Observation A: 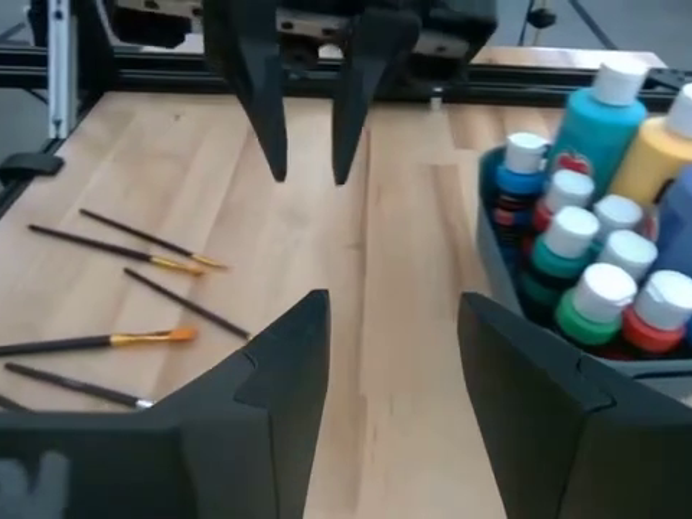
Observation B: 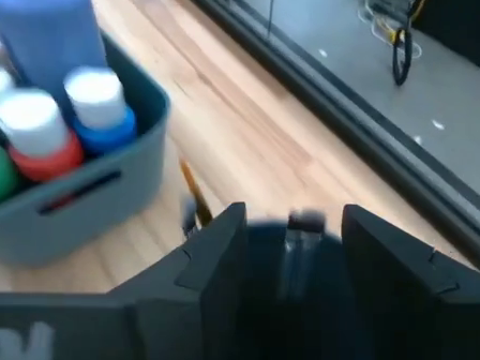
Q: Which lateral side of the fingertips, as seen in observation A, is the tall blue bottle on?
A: Right.
